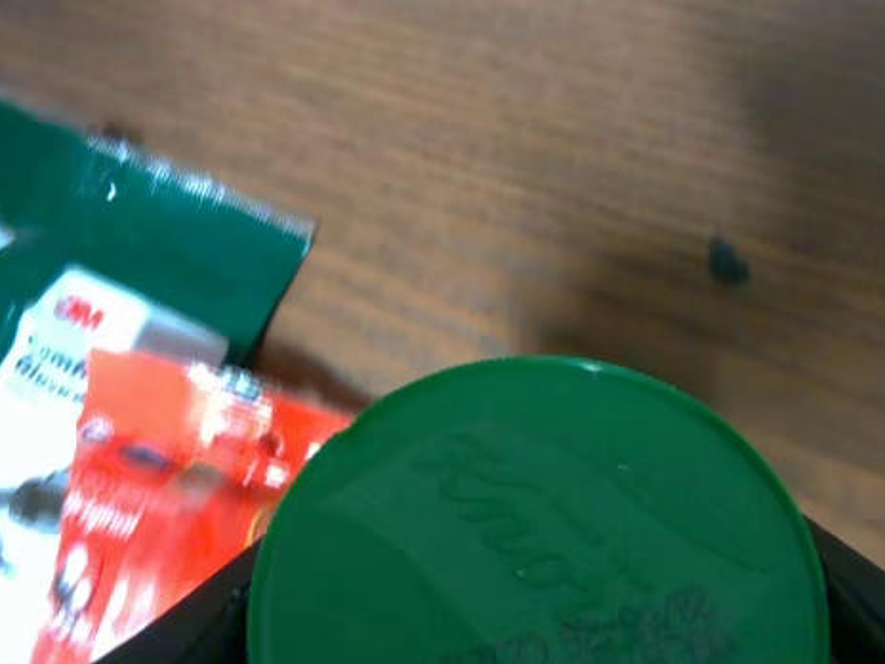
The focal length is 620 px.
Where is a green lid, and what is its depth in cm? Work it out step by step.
Position in the image: (540, 533)
Edge pixels: (273, 521), (802, 521)
Span in the image = 802 − 273 = 529 px
True span ≈ 5.6 cm
Distance from the camera = focal length × true span / span in the image = 620 × 5.6 / 529 = 6.6 cm
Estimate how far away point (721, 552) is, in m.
0.064
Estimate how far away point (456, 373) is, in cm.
7.1
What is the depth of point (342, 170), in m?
0.200
